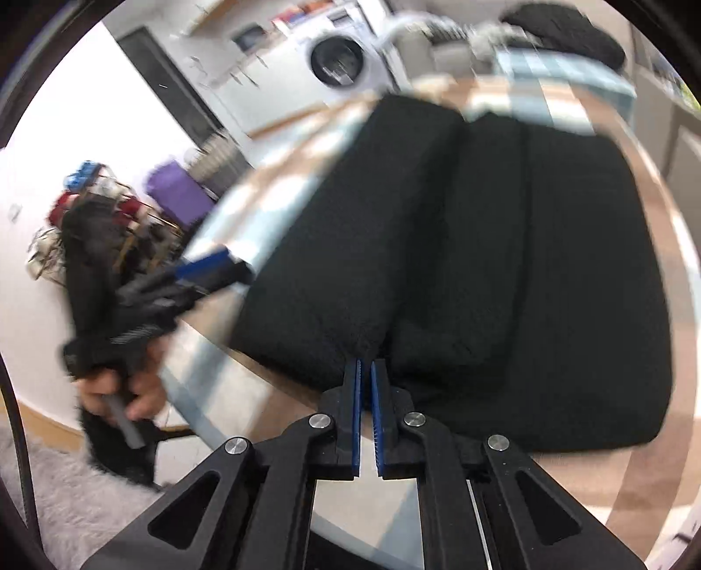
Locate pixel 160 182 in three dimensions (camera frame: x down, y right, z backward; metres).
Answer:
(-0.693, -1.171, -1.140)

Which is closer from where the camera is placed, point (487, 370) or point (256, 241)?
point (487, 370)

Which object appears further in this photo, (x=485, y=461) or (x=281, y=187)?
(x=281, y=187)

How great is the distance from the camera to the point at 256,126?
243.0 cm

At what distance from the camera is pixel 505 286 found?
5.32 inches

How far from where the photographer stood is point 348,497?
5.42 inches

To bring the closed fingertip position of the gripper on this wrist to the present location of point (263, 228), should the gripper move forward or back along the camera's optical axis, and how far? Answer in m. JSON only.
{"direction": "forward", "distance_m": 0.197}

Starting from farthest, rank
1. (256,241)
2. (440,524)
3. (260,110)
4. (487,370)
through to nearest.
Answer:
(260,110)
(256,241)
(487,370)
(440,524)

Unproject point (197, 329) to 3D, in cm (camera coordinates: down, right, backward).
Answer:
(3.4, -19.5, -28.0)

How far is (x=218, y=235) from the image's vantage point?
1.242ft

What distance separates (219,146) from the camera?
127.3 centimetres

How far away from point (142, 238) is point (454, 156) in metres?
1.696

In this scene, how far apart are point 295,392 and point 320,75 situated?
2410 millimetres

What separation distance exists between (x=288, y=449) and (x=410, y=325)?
0.310 ft

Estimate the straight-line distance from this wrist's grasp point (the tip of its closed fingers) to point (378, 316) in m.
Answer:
0.031

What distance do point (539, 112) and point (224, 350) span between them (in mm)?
473

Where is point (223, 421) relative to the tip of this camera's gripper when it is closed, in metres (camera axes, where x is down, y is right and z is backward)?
(0.071, -0.124, -0.073)

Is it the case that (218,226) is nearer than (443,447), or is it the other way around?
(443,447)

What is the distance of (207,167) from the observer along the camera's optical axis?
4.328 ft

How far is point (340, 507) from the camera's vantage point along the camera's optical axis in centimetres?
13.6

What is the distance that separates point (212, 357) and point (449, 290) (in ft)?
0.765

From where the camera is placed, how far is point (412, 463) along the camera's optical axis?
0.065 meters

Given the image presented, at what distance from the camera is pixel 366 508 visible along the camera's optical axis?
13.0cm

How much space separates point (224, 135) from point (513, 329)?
178.6cm

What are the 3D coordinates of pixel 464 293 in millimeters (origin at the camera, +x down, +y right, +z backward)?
(-4, 58, -143)

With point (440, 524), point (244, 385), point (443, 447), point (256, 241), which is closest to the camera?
point (440, 524)

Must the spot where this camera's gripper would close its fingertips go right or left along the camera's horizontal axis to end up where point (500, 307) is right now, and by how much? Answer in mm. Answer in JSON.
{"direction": "right", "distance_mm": 74}
